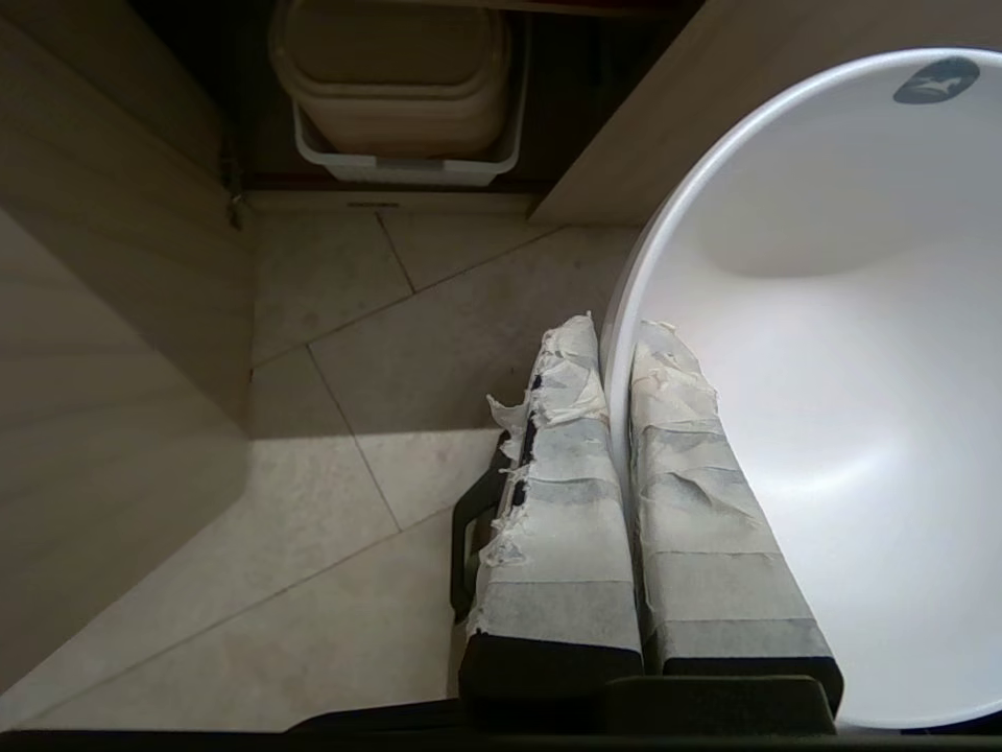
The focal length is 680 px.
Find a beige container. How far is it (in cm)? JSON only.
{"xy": [390, 69], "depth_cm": 67.3}
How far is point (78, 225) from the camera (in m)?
0.508
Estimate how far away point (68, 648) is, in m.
1.002
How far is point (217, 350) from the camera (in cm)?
83.5
